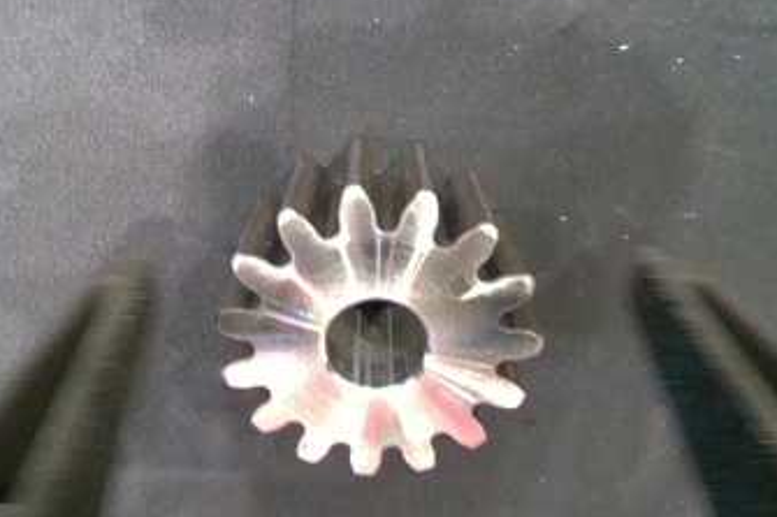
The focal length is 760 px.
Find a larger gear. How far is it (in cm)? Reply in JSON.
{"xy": [383, 290], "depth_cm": 10.7}
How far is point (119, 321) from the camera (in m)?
0.105
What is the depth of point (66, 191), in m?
0.140
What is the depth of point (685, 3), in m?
0.119
